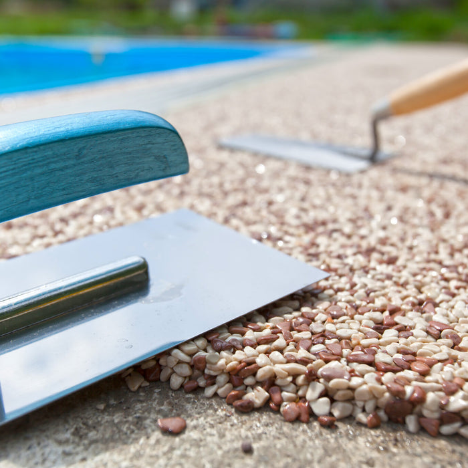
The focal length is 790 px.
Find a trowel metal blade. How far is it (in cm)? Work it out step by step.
Position in the image: (306, 152)
Edges: (220, 141), (389, 157)
Size in pixels = sqrt((389 - 220)^2 + (157 - 141)^2) = 170 px
Real size ≈ 11.9 cm
Distance = focal length * real size / size in pixels = 790 * 11.9 / 170 = 55.3 cm
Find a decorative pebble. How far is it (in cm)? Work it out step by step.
Position in the image: (172, 424)
Edges: (158, 424), (186, 425)
Size in pixels = sqrt((186 - 158)^2 + (425 - 424)^2) = 28 px
Real size ≈ 1.0 cm
Distance = focal length * real size / size in pixels = 790 * 1.0 / 28 = 28.2 cm
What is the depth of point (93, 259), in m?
0.361
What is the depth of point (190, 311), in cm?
32.6
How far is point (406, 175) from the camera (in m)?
0.504
